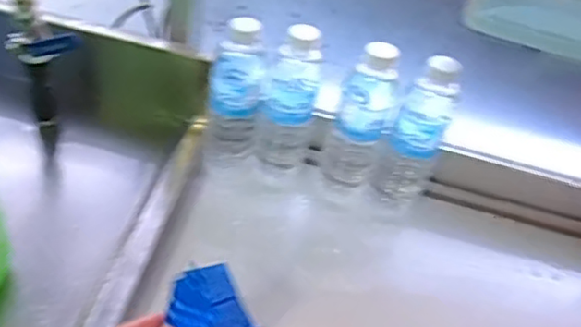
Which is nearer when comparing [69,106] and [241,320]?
[241,320]

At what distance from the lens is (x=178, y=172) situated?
0.737m

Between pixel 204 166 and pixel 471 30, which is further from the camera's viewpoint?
pixel 204 166

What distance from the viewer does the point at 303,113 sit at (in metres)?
0.701

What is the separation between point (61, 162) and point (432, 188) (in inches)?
18.27

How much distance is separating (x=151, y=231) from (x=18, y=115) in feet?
0.859

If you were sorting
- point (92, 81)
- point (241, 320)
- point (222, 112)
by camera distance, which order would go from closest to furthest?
point (241, 320)
point (222, 112)
point (92, 81)

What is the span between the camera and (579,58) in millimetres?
673

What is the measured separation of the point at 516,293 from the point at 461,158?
167mm

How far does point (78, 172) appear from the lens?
747mm

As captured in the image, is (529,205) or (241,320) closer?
(241,320)

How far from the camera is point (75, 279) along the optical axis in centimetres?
60.2

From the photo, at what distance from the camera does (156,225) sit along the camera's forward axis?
0.665 metres

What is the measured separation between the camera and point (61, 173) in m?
0.735

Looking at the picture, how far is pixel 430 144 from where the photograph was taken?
0.699 metres

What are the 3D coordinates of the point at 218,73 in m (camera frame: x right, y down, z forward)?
(-0.083, -0.102, 0.699)

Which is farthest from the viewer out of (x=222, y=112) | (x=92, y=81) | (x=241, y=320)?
(x=92, y=81)

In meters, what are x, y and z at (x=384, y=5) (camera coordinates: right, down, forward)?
(0.096, -0.167, 0.680)

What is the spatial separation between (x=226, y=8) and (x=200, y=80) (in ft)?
0.287

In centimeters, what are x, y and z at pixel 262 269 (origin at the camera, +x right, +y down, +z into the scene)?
(-3.3, 11.8, 68.8)

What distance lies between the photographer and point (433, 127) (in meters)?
0.682

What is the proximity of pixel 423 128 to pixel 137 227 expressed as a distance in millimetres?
324

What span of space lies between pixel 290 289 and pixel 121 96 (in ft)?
1.116
